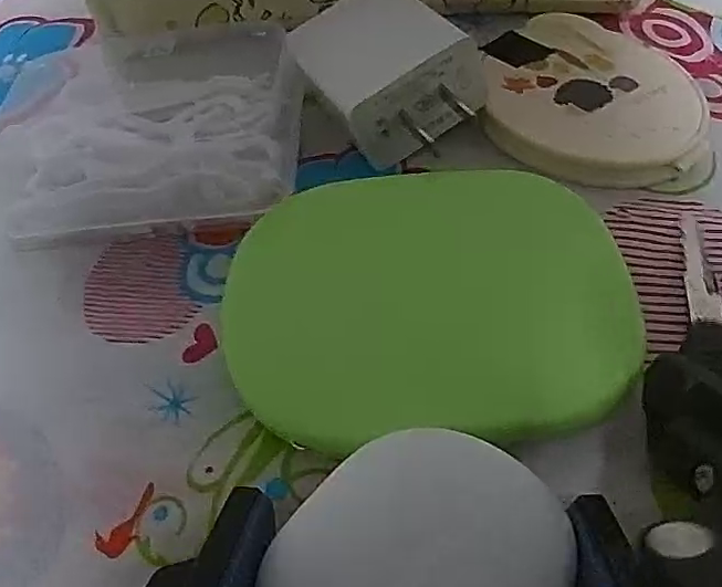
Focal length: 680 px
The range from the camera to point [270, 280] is 0.155 m.
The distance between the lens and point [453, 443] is 0.114 m.
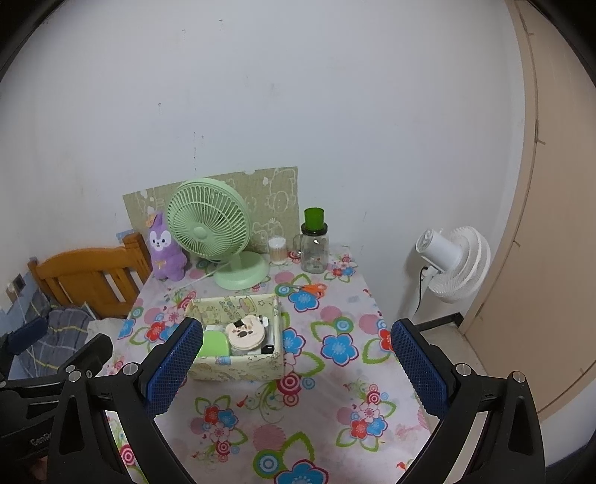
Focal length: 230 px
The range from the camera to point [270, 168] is 0.649 m.
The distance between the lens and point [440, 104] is 0.550 m.
